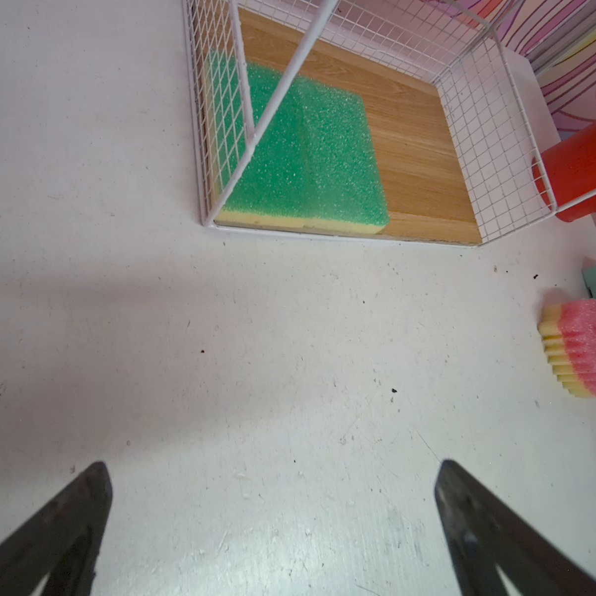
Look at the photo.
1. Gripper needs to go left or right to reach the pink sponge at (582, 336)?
Going by the photo, right.
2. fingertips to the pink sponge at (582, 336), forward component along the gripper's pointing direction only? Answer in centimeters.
22.2 centimeters along the approach axis.
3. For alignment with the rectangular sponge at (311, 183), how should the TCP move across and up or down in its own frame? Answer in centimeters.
Go 2.8 centimeters right and 4.7 centimeters up.
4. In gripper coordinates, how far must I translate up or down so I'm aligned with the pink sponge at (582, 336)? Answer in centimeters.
It's 10.3 centimeters down in the gripper's frame.
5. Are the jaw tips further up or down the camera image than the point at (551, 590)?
In the camera image, the jaw tips appear further up.
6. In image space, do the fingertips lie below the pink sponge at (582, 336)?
Yes.
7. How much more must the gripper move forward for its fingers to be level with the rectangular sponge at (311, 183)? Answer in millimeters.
Looks like 181 millimeters.
